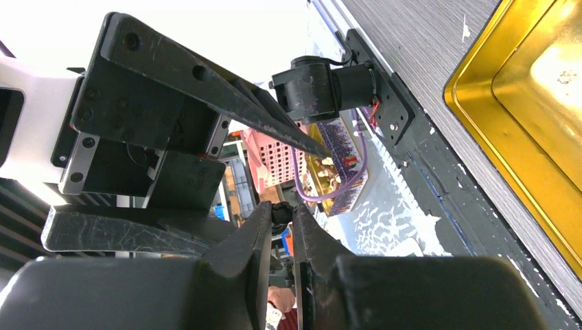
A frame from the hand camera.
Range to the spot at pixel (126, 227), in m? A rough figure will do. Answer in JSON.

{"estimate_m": 0.15}

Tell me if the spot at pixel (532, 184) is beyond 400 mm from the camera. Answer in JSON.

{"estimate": false}

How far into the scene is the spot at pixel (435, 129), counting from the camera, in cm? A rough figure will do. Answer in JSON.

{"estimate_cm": 35}

